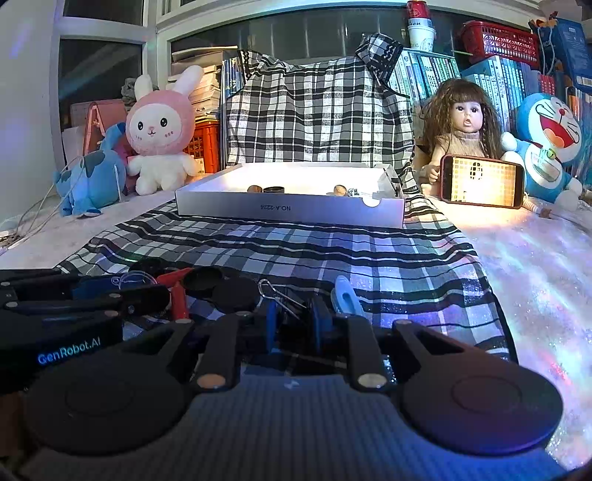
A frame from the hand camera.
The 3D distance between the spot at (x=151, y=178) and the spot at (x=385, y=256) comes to 0.523 m.
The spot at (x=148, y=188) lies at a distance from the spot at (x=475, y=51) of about 0.852 m.
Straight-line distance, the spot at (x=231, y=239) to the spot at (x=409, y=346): 0.237 m.
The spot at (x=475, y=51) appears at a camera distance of 0.457 m.
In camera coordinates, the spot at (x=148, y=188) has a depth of 0.536 m.
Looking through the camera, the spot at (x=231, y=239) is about 0.283 m away.
